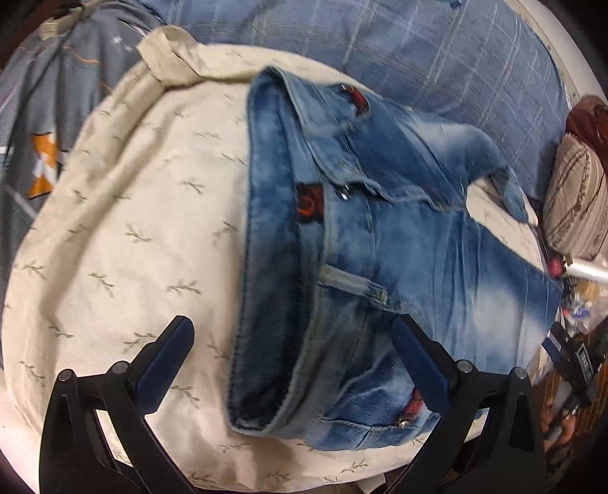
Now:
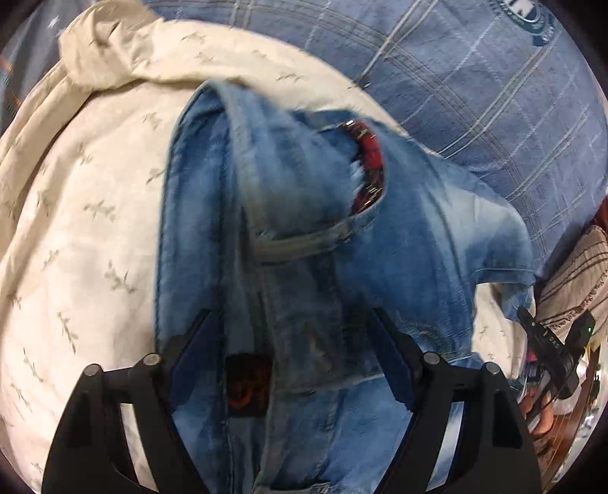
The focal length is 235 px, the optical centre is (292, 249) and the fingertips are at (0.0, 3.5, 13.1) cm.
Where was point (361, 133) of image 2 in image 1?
[352, 90]
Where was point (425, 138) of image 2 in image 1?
[398, 99]
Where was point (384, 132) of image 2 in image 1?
[366, 93]
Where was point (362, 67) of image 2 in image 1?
[341, 60]
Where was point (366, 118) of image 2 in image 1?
[353, 86]
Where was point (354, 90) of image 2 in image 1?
[340, 74]
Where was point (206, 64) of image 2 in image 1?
[249, 67]
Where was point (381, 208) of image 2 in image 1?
[370, 121]
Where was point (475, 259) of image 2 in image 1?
[457, 165]
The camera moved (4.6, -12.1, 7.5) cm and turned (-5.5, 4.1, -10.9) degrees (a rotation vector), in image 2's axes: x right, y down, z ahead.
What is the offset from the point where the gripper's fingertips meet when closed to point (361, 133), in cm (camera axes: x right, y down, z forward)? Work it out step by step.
Same point in image 1: (352, 90)
Lens distortion: too large to triangulate
Depth ≈ 15.2 cm
Right of the camera ≈ 5.1 cm
Down from the camera ≈ -8.5 cm
From the fingertips = (right, down, depth) - fingertips = (5.1, -8.5, 15.2) - (0.0, 3.5, 13.1) = (5.1, -12.0, 2.1) cm
Between the fingers? no
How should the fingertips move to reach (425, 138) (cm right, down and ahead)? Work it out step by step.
Same point in image 1: (398, 99)
Lens distortion: too large to triangulate
Depth ≈ 23.8 cm
Right of the camera ≈ 16.9 cm
Down from the camera ≈ -14.0 cm
From the fingertips = (right, down, depth) - fingertips = (16.9, -14.0, 23.8) - (0.0, 3.5, 13.1) = (16.9, -17.5, 10.7) cm
Between the fingers? no
